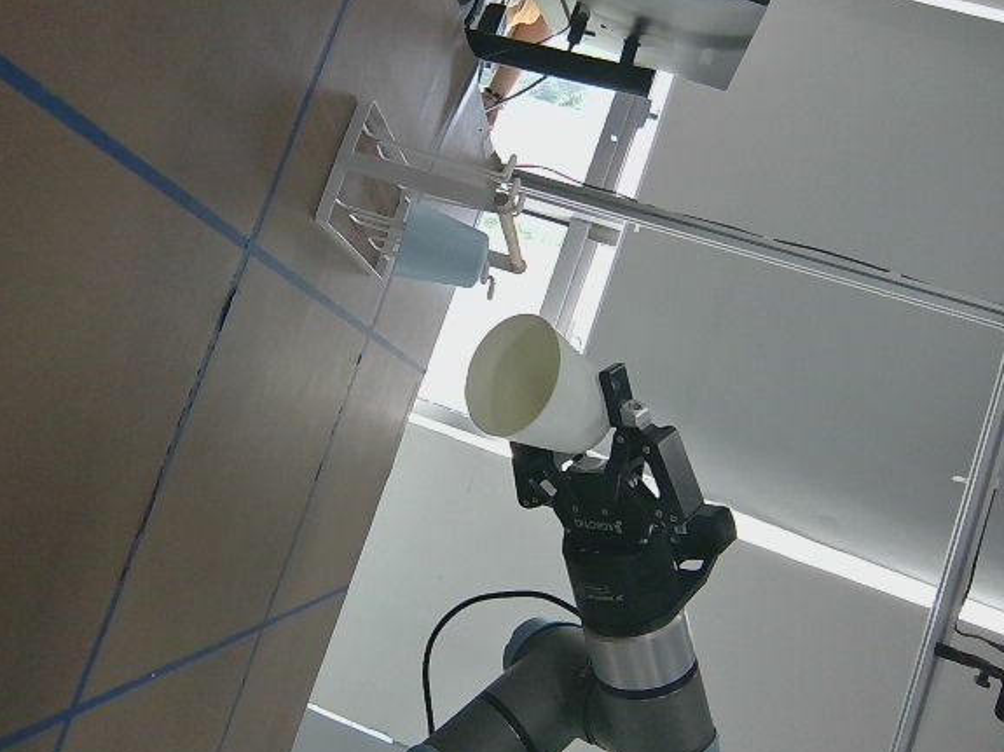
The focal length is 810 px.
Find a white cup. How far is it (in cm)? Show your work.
Position in the image: (533, 388)
Edges: (470, 363), (602, 398)
Apparent span = √((602 - 470)² + (398 - 363)²) = 137 px
Actual span ≈ 9.6 cm
Distance from the camera = focal length × actual span / apparent span = 810 × 9.6 / 137 = 56.8 cm
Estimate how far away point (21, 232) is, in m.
0.430
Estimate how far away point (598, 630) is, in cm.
61.0
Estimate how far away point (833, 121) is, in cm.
257.8
